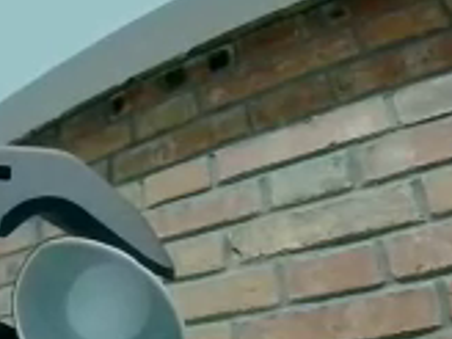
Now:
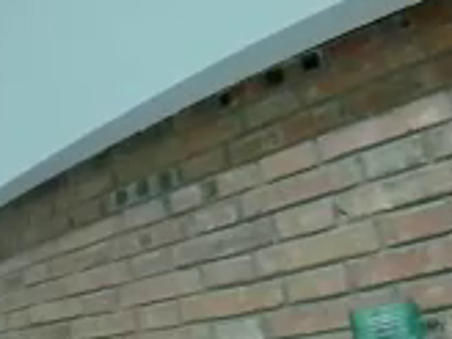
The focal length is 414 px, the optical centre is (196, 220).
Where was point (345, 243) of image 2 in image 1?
[236, 293]
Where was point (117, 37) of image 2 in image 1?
[5, 25]
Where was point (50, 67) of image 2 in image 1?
out of view
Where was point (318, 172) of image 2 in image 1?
[211, 196]
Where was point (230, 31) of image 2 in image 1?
[112, 10]
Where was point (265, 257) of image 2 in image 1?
hidden
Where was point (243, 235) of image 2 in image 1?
hidden
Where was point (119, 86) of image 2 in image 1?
out of view
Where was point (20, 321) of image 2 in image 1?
out of view
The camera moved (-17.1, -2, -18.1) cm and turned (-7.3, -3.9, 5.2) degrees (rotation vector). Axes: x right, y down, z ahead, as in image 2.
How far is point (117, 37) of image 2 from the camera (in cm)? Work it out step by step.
Match in image 1: (5, 25)
Lens distortion: too large to triangulate
Estimated depth ~ 83.8 cm
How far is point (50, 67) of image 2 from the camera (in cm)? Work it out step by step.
Match in image 1: out of view, so can't triangulate
Estimated depth ~ 95.7 cm
